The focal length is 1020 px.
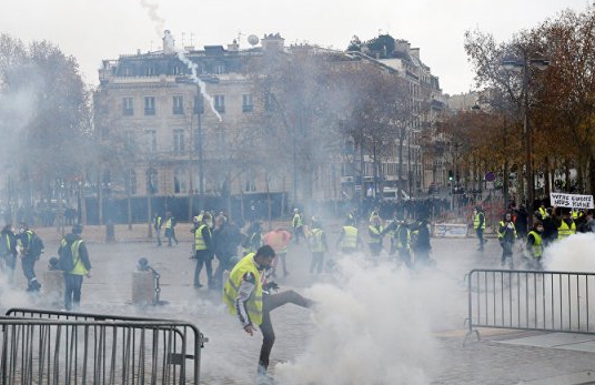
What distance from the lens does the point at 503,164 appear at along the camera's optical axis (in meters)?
67.5

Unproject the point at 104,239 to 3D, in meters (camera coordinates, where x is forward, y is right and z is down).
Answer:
(49.27, -9.30, 2.25)

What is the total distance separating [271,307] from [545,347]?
13.6ft

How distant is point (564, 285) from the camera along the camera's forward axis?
14.7m

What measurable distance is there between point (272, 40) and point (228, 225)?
4174 cm

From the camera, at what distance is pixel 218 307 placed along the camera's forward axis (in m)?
18.8

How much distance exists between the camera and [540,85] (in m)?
57.7

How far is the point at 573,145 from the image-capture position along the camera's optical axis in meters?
57.2

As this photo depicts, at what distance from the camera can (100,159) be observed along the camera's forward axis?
55.6m

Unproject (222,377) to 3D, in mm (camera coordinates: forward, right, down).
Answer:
(11113, -815, 2016)

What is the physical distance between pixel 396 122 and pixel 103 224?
22694 mm

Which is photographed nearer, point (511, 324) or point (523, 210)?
point (511, 324)

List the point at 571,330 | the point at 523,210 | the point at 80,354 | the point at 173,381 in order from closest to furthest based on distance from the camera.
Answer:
the point at 173,381 → the point at 80,354 → the point at 571,330 → the point at 523,210

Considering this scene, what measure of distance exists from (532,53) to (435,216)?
1412cm

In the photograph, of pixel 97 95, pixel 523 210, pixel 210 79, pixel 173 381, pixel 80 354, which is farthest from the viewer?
pixel 210 79

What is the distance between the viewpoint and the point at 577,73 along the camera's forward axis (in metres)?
54.1

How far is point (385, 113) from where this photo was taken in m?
70.9

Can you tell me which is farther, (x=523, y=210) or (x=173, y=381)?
(x=523, y=210)

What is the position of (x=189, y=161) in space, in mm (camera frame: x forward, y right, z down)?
(70911, -7519, -2159)

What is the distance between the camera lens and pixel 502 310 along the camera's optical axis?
1450cm

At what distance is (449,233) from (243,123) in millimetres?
24984

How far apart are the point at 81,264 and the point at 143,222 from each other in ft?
183

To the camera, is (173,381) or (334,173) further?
(334,173)
